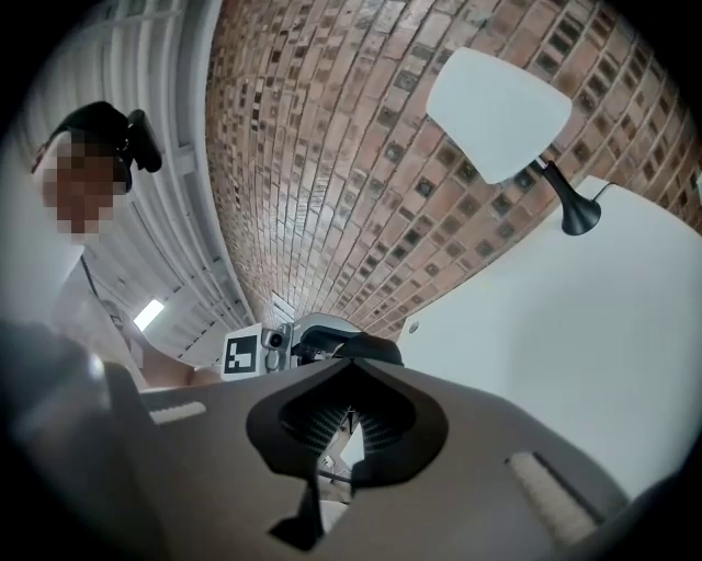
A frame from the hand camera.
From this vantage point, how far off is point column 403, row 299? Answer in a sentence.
That's 0.682 meters.

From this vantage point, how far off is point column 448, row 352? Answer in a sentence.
That's 0.355 meters.

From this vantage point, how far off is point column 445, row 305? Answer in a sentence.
That's 0.508 meters.

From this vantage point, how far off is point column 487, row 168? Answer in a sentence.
That's 0.195 meters.

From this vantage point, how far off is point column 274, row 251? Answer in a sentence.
That's 0.991 meters.

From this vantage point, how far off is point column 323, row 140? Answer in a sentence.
That's 0.428 meters.

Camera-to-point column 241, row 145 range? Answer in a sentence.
The camera is 0.577 meters from point column 241, row 145.

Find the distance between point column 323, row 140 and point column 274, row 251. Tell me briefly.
About 0.744 meters apart.

